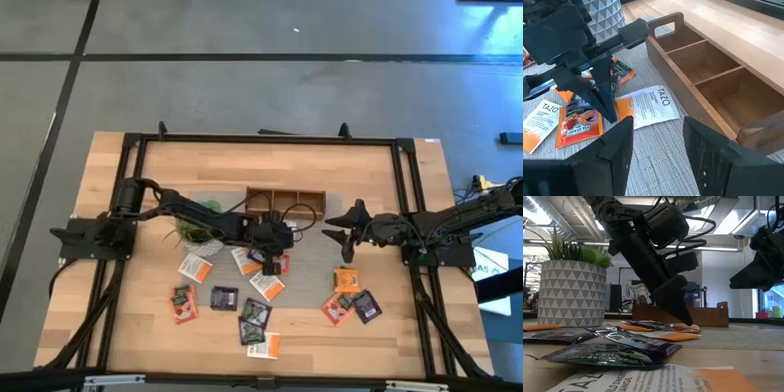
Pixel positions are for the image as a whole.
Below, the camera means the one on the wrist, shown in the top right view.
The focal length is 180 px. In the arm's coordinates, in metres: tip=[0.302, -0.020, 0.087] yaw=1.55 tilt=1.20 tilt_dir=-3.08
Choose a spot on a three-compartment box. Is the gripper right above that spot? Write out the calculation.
Three-compartment box: pixel (725, 82)
Going straight down, the gripper lands at: (674, 185)
Error right in the image ≈ 0.072 m
Error up in the image ≈ 0.090 m
Image right, in the arm's axes = (cos(yaw), sin(yaw)) = (cos(1.55), sin(1.55)) = (0.021, 1.000)
Image up, in the arm's axes = (-sin(yaw), cos(yaw)) = (-1.000, 0.021)
Move = error right × image right + error up × image up = 0.072 × (0.021, 1.000) + 0.090 × (-1.000, 0.021) = (-0.088, 0.074) m
Goal = tip + move = (0.302, -0.020) + (-0.088, 0.074) = (0.214, 0.054) m
Length of the move = √((-0.088)² + 0.074²) = 0.115 m
Lined up (within 0.02 m)? 0.115 ≥ 0.02, so no
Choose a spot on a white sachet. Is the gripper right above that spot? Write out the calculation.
White sachet: pixel (649, 103)
Going straight down, the gripper lands at: (674, 185)
Error right in the image ≈ -0.020 m
Error up in the image ≈ 0.111 m
Image right, in the arm's axes = (cos(yaw), sin(yaw)) = (cos(1.55), sin(1.55)) = (0.021, 1.000)
Image up, in the arm's axes = (-sin(yaw), cos(yaw)) = (-1.000, 0.021)
Move = error right × image right + error up × image up = -0.020 × (0.021, 1.000) + 0.111 × (-1.000, 0.021) = (-0.111, -0.018) m
Goal = tip + move = (0.302, -0.020) + (-0.111, -0.018) = (0.191, -0.038) m
Length of the move = √((-0.111)² + (-0.018)²) = 0.112 m
Lined up (within 0.02 m)? 0.112 ≥ 0.02, so no
